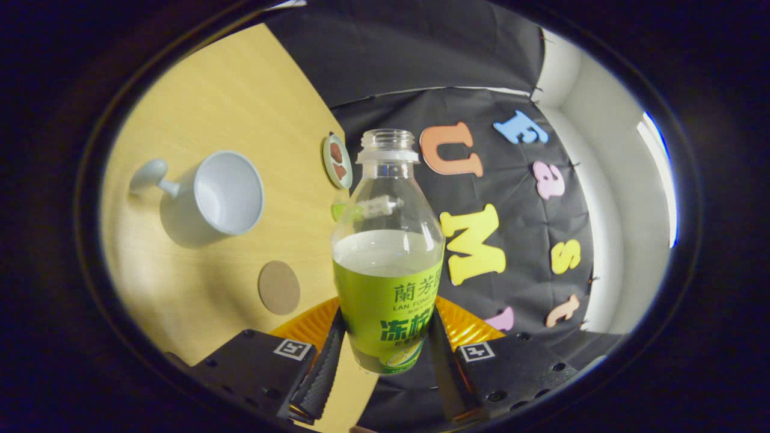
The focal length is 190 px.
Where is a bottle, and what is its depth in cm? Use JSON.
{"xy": [388, 239], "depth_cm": 8.8}
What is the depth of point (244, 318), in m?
0.172
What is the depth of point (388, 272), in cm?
8.5
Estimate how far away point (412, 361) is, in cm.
11.7
